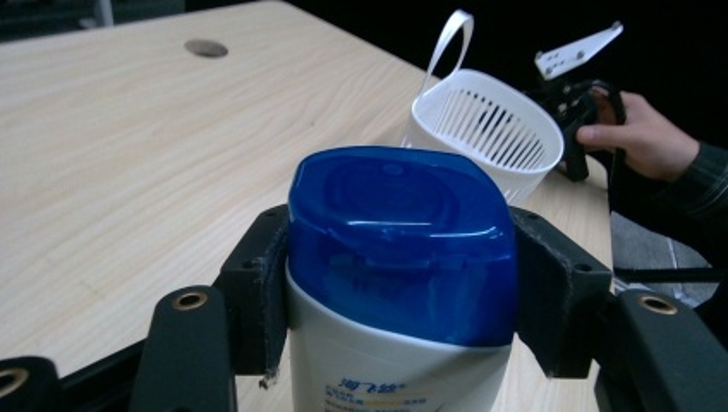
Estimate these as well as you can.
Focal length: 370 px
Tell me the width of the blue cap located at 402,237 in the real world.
0.047 metres

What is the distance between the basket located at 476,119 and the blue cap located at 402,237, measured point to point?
Estimated: 0.335 metres.

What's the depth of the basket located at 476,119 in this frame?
Approximately 0.374 metres.

